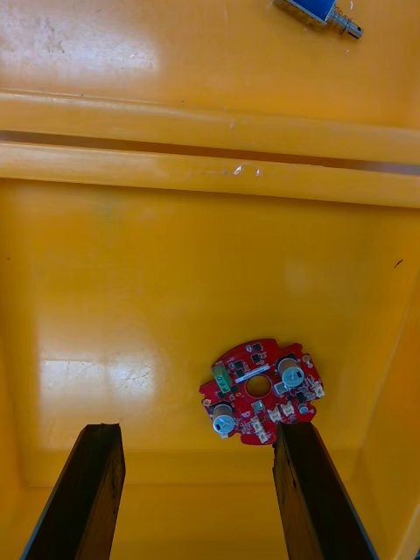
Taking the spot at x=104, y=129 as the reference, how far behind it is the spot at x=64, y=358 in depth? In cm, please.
Seen from the camera, the spot at x=64, y=358 lies further off than the spot at x=104, y=129 by about 11.0 cm.
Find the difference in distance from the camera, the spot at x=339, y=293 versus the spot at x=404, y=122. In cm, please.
With the spot at x=404, y=122 set to zero depth, the spot at x=339, y=293 sits at 3.9 cm.
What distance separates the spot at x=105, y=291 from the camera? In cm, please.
The spot at x=105, y=291 has a depth from the camera of 23.6 cm.
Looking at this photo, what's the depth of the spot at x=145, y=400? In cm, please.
The photo places the spot at x=145, y=400 at a depth of 27.2 cm.
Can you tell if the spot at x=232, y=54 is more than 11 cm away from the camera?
Yes
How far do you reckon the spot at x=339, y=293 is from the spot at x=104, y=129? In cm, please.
The real-world distance between the spot at x=339, y=293 and the spot at x=104, y=129 is approximately 19.2 cm.
